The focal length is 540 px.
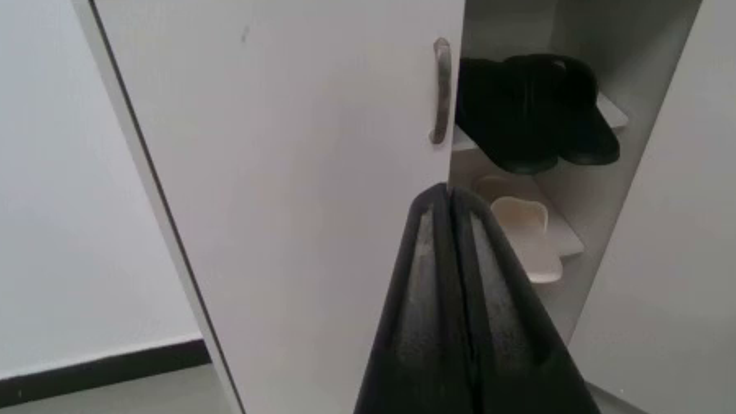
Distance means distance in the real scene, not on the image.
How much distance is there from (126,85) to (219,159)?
76mm

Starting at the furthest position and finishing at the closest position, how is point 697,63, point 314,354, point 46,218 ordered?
point 46,218 > point 314,354 > point 697,63

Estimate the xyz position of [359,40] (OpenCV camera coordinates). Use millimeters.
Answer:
(-6, -109, 359)

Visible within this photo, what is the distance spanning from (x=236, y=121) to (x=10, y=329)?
2.132 feet

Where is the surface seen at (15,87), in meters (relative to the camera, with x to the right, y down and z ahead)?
(-0.369, -0.125, 0.593)

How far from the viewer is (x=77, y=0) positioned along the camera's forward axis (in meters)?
0.303

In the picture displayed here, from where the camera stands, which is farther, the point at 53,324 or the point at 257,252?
the point at 53,324

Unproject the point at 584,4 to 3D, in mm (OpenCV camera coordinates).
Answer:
(247, -232, 606)

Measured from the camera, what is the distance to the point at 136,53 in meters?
0.327

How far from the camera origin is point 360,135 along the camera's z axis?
1.331 ft

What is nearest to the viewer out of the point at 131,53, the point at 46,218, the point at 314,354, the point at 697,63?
the point at 131,53

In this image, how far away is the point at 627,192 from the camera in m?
0.562

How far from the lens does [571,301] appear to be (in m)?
0.719

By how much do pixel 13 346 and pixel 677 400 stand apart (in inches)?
36.91

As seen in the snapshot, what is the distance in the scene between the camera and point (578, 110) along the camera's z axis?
542 millimetres

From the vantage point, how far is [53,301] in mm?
787

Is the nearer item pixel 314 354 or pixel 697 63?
pixel 697 63

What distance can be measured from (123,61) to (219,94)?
5.7cm

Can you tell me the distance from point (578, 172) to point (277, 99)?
439 millimetres

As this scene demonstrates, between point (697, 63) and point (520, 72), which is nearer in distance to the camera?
point (697, 63)

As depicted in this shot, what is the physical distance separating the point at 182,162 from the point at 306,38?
4.77 inches

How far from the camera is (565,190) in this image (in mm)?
704

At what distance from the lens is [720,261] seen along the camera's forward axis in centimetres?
52.2
